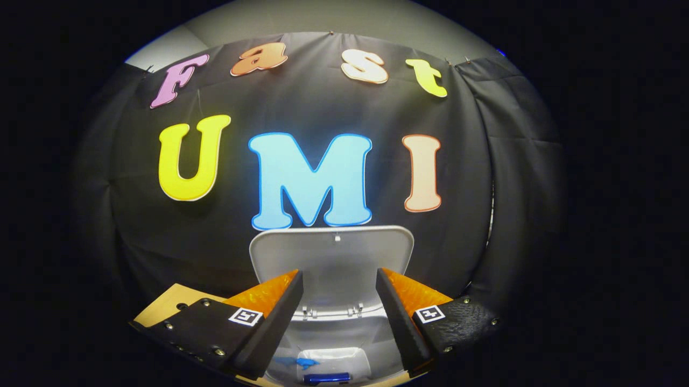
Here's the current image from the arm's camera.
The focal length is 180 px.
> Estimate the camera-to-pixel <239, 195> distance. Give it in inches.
Around 15.5 inches.
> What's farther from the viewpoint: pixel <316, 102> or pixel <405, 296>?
Pixel <316, 102>.
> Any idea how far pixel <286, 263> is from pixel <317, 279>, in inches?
Around 1.7 inches.
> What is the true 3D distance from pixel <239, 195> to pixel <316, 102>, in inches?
Around 13.8 inches.
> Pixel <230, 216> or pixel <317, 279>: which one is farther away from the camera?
Pixel <230, 216>.
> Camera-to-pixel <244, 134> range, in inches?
Around 14.7 inches.
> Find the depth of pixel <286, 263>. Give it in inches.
Around 6.4 inches.
